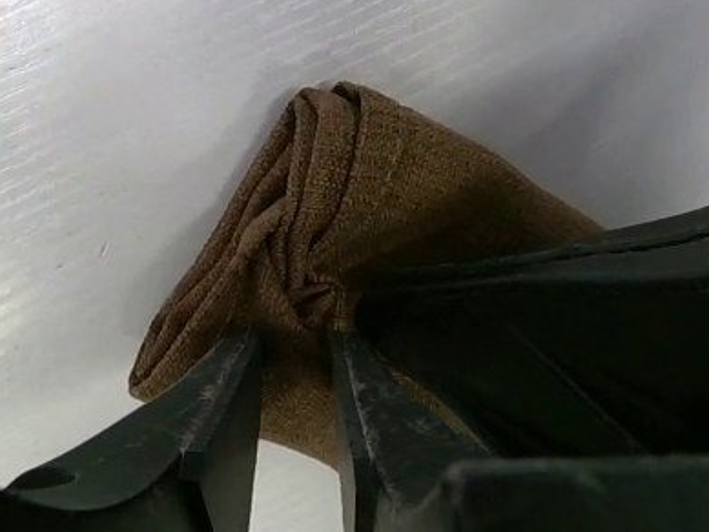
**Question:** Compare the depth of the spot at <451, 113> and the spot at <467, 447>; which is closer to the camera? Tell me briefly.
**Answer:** The spot at <467, 447> is nearer.

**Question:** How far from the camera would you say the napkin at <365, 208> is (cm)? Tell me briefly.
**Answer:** The camera is 15.1 centimetres from the napkin at <365, 208>.

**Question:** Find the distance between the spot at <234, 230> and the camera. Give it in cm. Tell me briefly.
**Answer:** I'd estimate 15.8 centimetres.

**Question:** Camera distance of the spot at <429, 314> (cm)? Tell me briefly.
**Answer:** It's 15.1 centimetres away.

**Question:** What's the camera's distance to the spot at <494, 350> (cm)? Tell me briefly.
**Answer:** Approximately 14.5 centimetres.

